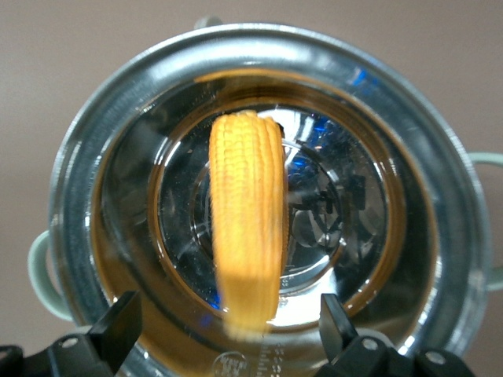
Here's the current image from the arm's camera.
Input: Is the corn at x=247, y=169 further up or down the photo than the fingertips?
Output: up
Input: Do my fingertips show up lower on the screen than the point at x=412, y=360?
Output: no
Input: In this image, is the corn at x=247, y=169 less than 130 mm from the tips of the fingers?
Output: yes
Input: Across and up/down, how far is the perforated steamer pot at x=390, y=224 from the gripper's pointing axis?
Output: right 112 mm, then up 27 mm
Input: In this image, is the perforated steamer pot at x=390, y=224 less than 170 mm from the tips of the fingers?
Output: yes
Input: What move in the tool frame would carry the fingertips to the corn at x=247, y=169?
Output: right 7 mm, then up 70 mm, then forward 22 mm
